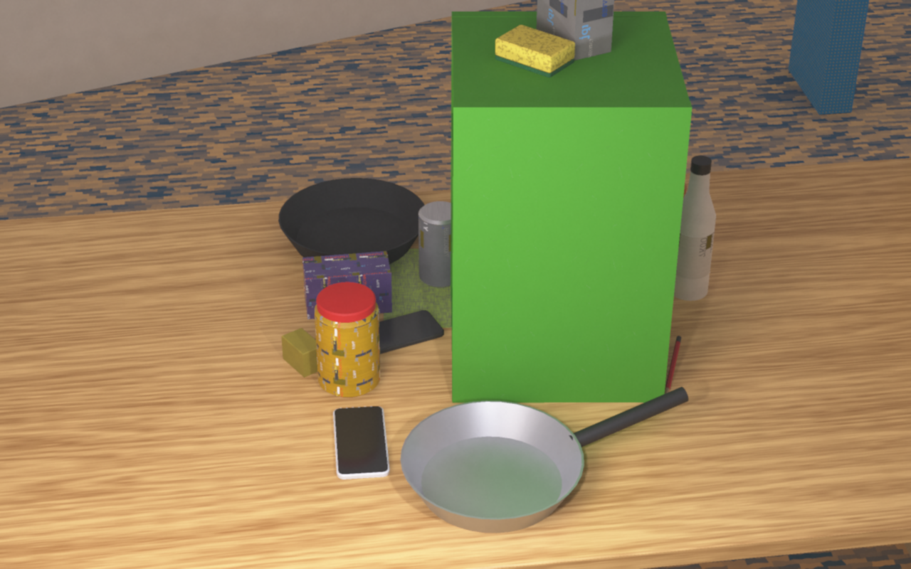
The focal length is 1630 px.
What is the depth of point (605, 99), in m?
2.060
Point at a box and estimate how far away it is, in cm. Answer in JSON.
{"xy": [348, 271], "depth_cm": 244.6}
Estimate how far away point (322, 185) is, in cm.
271.5
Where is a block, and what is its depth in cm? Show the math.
Position in the image: (300, 351)
Opposite edges: (297, 329), (301, 374)
Apparent size = sqrt((301 - 297)^2 + (374 - 329)^2) = 45 px
Real size: about 6.6 cm
Distance = focal length * real size / apparent size = 1630 * 6.6 / 45 = 239.1 cm
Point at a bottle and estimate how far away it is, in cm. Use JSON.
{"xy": [695, 234], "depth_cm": 244.8}
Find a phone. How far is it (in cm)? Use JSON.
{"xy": [408, 331], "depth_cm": 243.0}
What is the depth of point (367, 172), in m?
4.214
